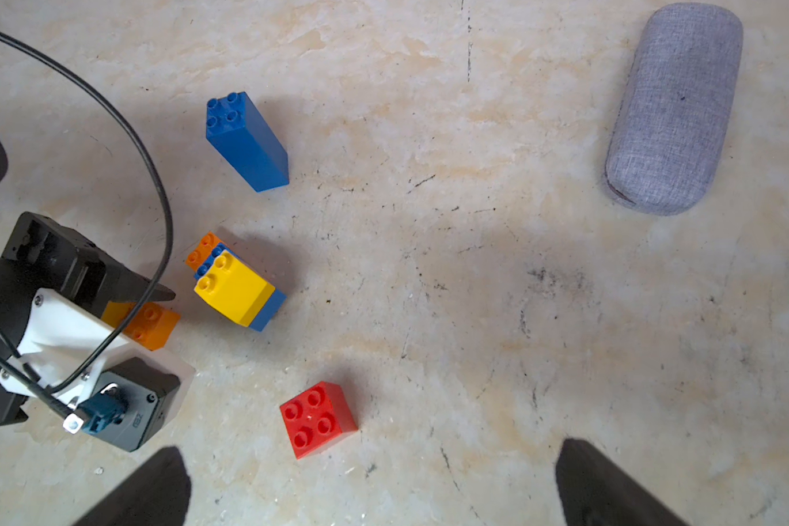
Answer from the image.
Suppose the stacked blue brick at (270, 307) moved straight down the image without any sideways drift. Would it end up in the left half of the frame? Answer in JSON.
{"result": "yes"}

If you crop this photo from the top edge downward, is the stacked blue brick at (270, 307) the last of the two to be cut away, compared with the tall blue brick at (247, 142)? Answer in JSON.
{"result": "yes"}

Suppose the stacked orange brick at (202, 249) gets nudged to the left in the picture; would it end up more centred? Answer in JSON.
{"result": "no"}

In a right-to-left scan of the image, is the grey case at (675, 106) met before or after the midpoint? Answer in JSON.
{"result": "before"}

